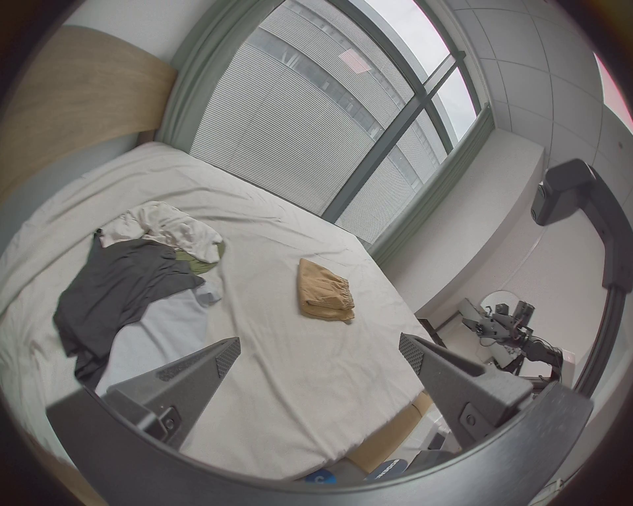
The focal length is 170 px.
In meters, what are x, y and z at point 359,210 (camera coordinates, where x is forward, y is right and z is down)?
(1.713, 0.455, -0.441)

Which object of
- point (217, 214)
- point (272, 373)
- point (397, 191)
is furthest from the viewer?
point (397, 191)

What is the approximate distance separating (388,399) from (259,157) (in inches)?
61.83

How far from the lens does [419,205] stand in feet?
5.71

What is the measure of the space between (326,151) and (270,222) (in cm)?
90.8

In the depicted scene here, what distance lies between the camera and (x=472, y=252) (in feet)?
4.91

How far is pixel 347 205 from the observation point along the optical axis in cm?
160.4

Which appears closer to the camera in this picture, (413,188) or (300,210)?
(300,210)

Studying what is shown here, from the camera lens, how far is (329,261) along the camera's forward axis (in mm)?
942

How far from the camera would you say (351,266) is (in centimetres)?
107.9

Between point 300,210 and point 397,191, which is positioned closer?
point 300,210

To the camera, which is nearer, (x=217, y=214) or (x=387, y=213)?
(x=217, y=214)

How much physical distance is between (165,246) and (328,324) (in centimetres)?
53.9

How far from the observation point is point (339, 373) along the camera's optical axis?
418 mm

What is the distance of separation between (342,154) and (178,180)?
127.0 cm

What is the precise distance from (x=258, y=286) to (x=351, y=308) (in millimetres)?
360

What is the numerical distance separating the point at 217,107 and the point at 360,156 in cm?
123.5

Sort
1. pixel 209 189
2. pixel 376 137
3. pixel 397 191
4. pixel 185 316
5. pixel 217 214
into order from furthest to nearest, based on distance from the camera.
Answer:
1. pixel 397 191
2. pixel 376 137
3. pixel 209 189
4. pixel 217 214
5. pixel 185 316

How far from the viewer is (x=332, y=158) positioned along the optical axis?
1.37 metres

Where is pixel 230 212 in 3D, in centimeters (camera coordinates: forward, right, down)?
(69.4, -37.3, -18.0)

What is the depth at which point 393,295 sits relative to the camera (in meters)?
1.17

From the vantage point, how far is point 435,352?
0.06 metres

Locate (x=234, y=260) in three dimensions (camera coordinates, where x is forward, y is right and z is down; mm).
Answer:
(519, -260, 24)
